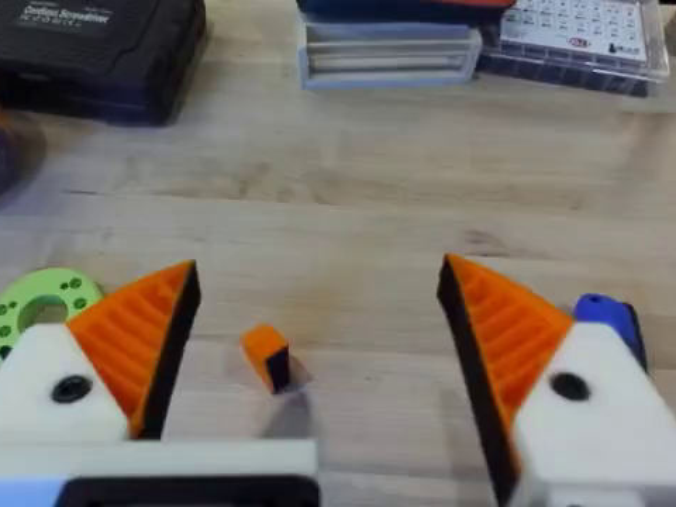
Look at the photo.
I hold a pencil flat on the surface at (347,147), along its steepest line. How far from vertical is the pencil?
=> 90 degrees
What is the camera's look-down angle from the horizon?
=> 61 degrees
